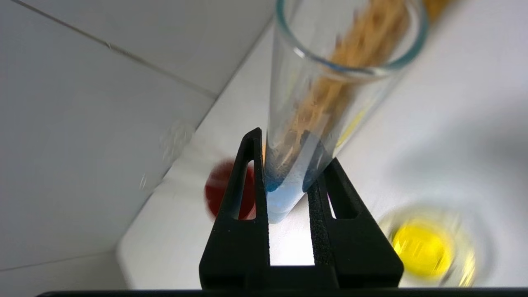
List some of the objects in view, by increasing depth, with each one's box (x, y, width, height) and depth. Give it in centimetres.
yellow object: [392, 221, 62, 58]; 28.1 cm
red round object: [204, 159, 51, 60]; 34.1 cm

